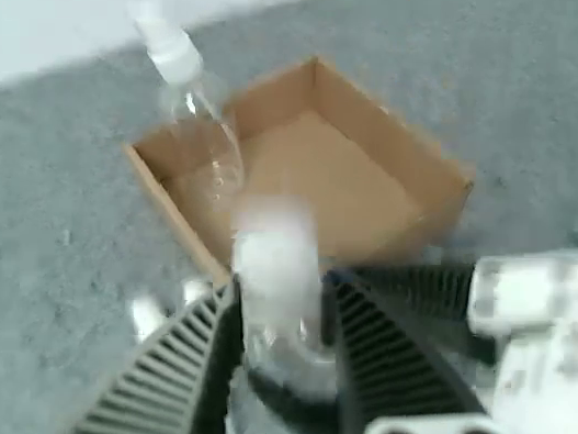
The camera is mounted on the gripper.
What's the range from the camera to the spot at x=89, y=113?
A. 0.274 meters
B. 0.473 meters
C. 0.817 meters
B

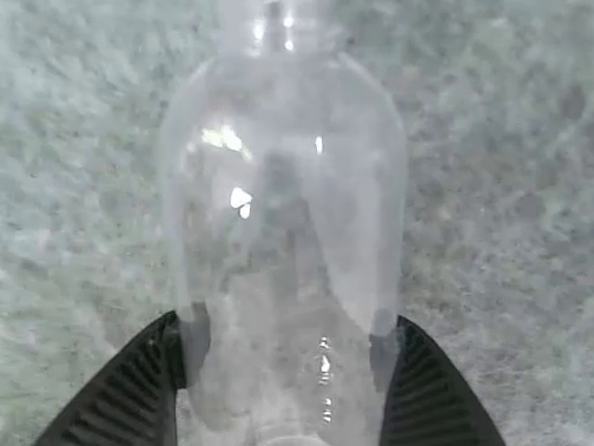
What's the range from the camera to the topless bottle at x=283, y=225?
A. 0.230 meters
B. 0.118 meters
B

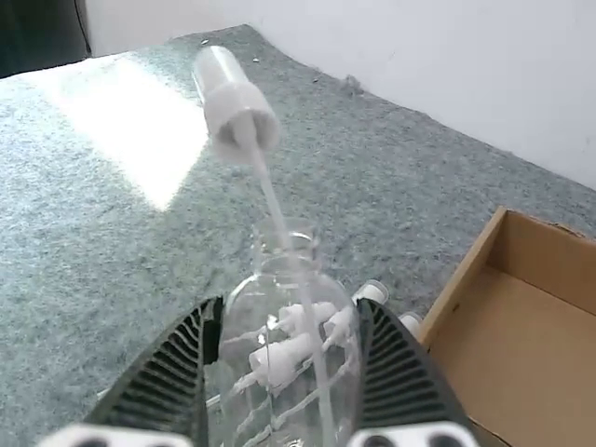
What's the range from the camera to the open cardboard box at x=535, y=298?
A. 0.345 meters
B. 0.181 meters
A

